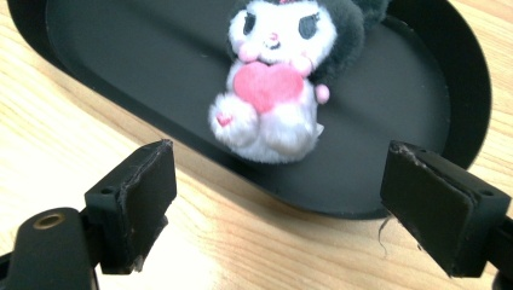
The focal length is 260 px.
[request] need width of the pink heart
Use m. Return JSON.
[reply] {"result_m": 0.029}
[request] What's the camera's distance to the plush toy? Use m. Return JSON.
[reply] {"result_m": 0.127}
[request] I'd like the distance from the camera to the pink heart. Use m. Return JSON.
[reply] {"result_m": 0.119}
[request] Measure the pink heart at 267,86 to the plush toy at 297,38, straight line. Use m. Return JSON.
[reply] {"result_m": 0.030}
